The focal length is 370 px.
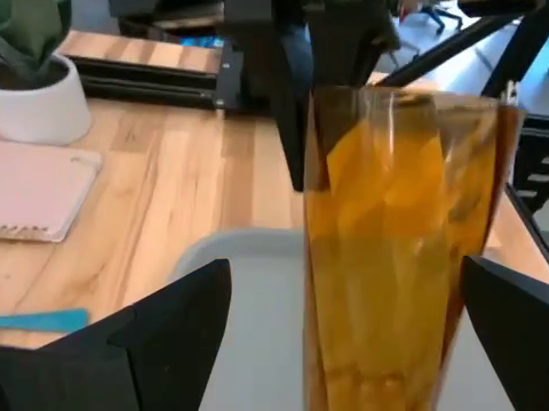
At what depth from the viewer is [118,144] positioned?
0.472 meters

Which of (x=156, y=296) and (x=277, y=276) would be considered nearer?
(x=156, y=296)

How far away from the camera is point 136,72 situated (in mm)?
554

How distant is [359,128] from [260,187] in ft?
1.114

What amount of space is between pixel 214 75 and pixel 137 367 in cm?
55.4

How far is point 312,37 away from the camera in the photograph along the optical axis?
5.96 inches

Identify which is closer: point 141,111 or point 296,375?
point 296,375

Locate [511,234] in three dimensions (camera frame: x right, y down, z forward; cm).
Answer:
(29.9, 3.7, 43.6)

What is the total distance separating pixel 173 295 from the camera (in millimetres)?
82

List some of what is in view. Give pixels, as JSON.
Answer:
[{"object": "cup", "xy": [399, 264]}]

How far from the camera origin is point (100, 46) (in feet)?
2.026

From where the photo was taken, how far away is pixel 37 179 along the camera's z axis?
404 millimetres

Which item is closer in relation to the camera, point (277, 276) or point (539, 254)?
point (277, 276)

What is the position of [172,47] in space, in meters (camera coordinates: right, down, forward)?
(-0.170, -0.267, 0.643)

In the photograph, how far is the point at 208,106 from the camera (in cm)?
54.1

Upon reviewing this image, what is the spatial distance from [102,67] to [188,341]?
0.569 meters

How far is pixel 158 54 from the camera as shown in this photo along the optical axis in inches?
24.48

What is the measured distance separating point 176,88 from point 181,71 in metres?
0.040
